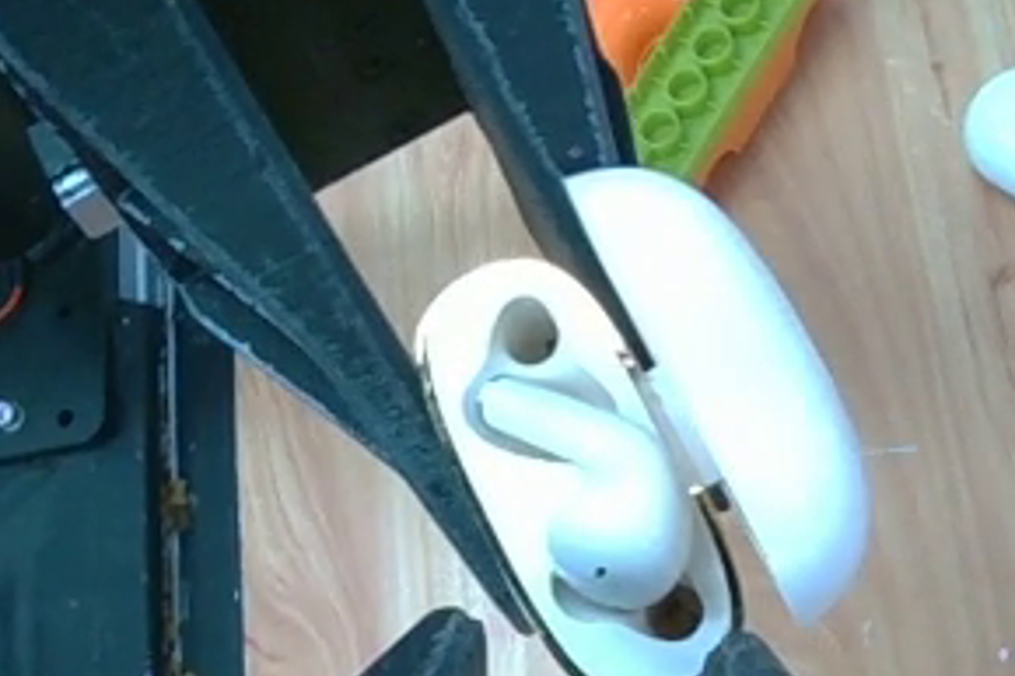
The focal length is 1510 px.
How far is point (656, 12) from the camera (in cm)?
50.1
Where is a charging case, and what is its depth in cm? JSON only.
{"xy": [743, 408], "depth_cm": 14.5}
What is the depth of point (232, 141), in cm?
16.3
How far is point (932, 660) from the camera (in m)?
0.439
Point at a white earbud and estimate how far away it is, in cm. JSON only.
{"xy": [617, 516], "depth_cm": 15.3}
